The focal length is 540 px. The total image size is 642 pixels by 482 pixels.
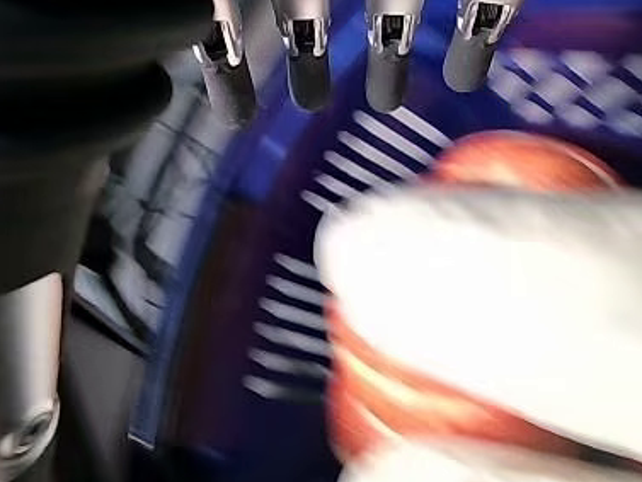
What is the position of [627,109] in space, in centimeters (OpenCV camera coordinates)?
(13.8, -5.9, 23.7)

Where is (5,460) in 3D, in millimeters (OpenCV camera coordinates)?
(-41, 29, 74)

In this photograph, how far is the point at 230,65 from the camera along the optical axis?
152mm

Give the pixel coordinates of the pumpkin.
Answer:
[528, 164]

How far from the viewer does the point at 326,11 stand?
0.495ft

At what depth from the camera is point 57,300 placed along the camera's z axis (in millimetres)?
67

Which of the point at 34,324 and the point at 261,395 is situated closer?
the point at 34,324

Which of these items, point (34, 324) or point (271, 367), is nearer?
point (34, 324)

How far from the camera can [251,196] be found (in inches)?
14.75

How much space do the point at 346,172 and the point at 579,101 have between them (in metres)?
0.159

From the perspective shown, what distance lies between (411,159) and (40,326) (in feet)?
1.003

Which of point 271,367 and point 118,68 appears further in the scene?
point 271,367

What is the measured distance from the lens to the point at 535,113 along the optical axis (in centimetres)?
27.8

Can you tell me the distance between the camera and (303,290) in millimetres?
372

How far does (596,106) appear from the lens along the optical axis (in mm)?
248

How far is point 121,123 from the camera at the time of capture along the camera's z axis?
0.061 m

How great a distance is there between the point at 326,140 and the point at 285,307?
0.390 feet
